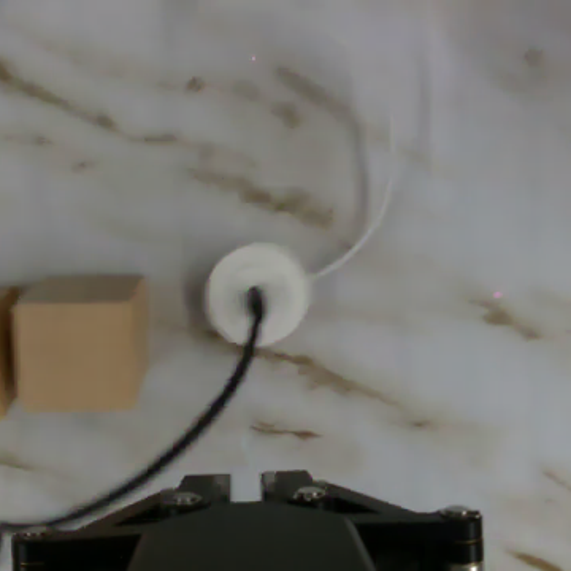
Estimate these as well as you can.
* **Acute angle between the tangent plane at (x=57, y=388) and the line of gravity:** 89 degrees
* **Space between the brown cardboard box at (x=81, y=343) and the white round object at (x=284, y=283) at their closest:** 3cm
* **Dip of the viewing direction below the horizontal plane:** 73 degrees
